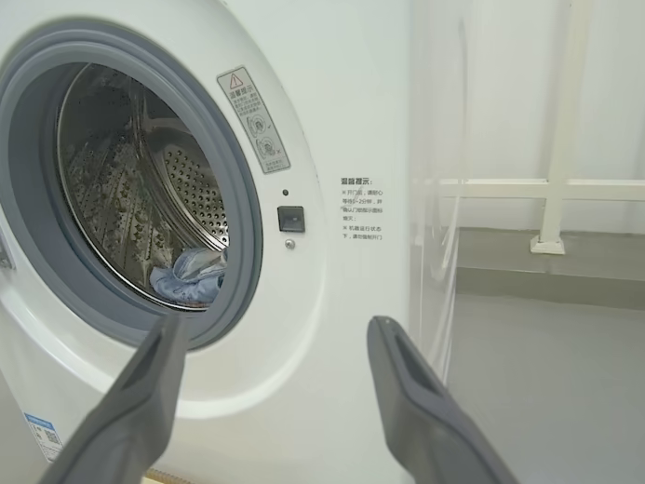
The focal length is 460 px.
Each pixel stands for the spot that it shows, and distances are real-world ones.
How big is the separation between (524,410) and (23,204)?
82.4 centimetres

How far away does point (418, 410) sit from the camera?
3.03 inches

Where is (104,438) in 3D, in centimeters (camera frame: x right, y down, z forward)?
(-3.5, 3.1, 6.6)

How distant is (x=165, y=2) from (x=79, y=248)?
34.6 cm

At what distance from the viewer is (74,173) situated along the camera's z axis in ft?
1.910

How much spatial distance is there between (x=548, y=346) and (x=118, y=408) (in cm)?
103.8

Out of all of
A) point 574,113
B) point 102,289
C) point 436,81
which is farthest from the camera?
point 574,113

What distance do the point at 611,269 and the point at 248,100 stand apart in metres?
1.057

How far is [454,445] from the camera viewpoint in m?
0.072

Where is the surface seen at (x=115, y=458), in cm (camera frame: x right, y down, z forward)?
(-3.2, 3.3, 6.4)

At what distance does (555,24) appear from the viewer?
3.837 ft

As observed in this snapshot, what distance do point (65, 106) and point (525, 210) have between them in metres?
1.163

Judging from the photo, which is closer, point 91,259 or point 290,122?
point 290,122

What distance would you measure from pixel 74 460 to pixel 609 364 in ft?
3.426

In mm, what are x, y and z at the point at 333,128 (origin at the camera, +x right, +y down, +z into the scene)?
(5, -75, 318)

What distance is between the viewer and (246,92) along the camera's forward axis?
348 millimetres

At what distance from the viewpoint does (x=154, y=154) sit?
2.709 feet

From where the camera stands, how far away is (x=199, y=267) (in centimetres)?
60.0

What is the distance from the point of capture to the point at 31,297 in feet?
1.755

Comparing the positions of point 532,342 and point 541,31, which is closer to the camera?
point 532,342

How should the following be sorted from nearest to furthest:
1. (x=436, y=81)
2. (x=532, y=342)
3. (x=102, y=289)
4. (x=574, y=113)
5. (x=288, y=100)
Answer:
(x=288, y=100), (x=436, y=81), (x=102, y=289), (x=532, y=342), (x=574, y=113)

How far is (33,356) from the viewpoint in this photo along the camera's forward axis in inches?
21.88
